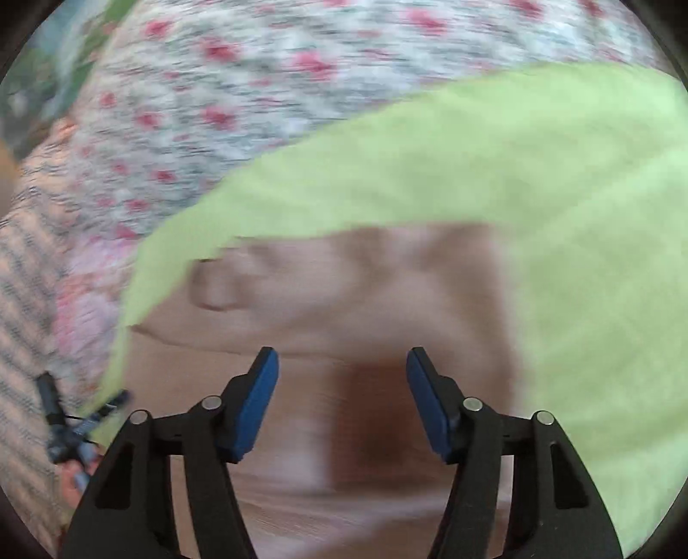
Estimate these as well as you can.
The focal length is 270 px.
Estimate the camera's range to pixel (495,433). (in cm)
approximately 6.0 cm

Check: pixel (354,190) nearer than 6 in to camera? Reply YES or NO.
NO

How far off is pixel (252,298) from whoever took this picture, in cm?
approximately 23.4 cm

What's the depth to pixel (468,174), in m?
approximately 0.178 m

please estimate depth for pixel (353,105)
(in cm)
approximately 25.7 cm

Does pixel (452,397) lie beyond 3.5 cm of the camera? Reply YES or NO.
YES

